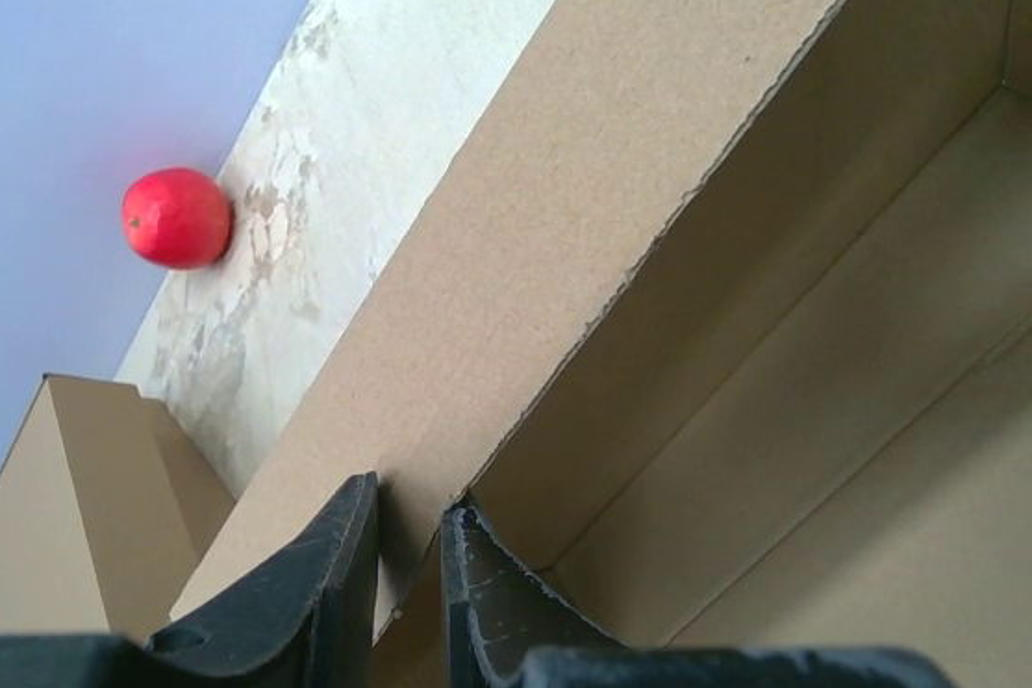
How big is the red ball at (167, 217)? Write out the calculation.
Actual span ~ 7.6 cm
Opposite edges: (123, 217), (230, 217)
Span in the image = 230 - 123 = 107 px
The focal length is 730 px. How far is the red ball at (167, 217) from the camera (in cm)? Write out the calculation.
Distance = focal length * actual span / span in the image = 730 * 7.6 / 107 = 51.9 cm
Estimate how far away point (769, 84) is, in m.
0.101
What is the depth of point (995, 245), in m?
0.234
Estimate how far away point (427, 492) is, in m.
0.133
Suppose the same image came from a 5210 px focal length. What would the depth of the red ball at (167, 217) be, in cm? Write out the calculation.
Distance = focal length * actual span / span in the image = 5210 * 7.6 / 107 = 370.1 cm
